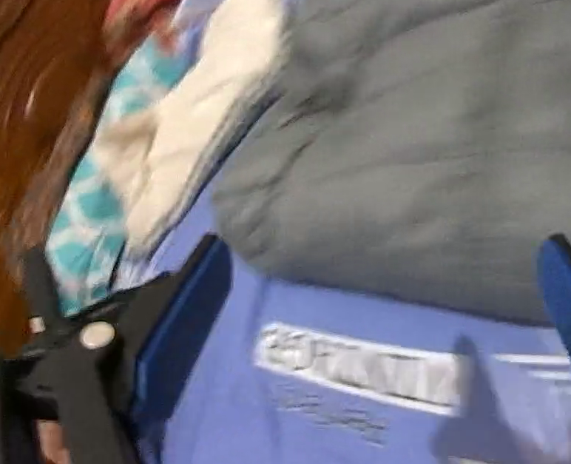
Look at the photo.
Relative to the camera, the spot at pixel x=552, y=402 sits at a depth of 17.5 cm.
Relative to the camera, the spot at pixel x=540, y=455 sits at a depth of 17.0 cm.
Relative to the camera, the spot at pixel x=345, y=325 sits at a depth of 29.8 cm.
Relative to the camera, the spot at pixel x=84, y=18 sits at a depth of 106.9 cm.
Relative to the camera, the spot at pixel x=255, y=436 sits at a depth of 32.0 cm.
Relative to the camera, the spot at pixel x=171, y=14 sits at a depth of 82.1 cm.
